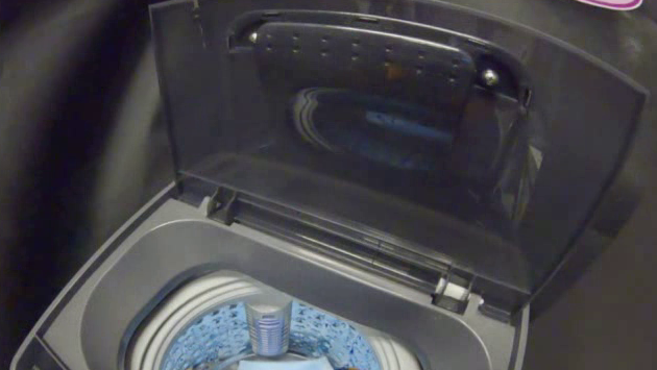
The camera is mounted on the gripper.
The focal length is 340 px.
- For my depth test, please say which of the spot at (88, 335) and the drum near (216, 327) is the farther object.
- Measured from the camera, the farther of the spot at (88, 335) and the drum near (216, 327) is the drum near (216, 327).
- For my depth test, please say which of the spot at (124, 35) and the spot at (202, 0) is the farther object.
- Measured from the camera, the farther of the spot at (124, 35) and the spot at (202, 0) is the spot at (124, 35).
- For my depth test, please say which of the spot at (546, 117) and the spot at (302, 226) is the farther object.
- Measured from the camera, the farther of the spot at (546, 117) and the spot at (302, 226) is the spot at (302, 226).
